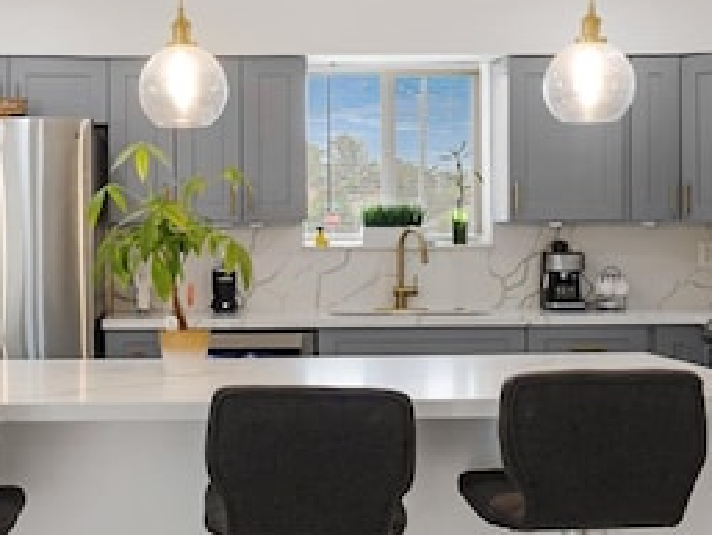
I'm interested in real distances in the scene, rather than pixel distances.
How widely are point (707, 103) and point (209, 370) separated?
3.57 metres

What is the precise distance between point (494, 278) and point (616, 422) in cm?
387

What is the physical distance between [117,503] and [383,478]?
31.0 inches

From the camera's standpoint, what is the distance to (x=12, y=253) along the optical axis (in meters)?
5.40

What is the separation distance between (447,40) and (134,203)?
165 centimetres

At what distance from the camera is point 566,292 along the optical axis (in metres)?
6.33

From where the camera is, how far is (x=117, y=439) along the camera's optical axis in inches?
118

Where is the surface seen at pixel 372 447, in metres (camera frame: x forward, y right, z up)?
(2.53, 0.03, -0.35)

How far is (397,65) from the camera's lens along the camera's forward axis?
654cm

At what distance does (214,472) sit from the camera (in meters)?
2.53

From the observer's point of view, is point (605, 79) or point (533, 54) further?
point (533, 54)

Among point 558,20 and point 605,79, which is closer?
point 605,79

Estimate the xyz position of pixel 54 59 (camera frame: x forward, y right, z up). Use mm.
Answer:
(5861, -1399, 964)

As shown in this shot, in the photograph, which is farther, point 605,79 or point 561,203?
point 561,203

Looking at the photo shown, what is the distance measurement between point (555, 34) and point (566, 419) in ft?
12.6

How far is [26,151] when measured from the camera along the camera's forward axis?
542 cm

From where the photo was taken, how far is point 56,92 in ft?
19.2

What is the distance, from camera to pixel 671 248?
654cm

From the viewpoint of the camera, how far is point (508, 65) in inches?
241

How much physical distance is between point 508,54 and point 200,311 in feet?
6.21

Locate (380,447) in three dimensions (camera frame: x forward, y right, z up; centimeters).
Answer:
(253, 5, -35)
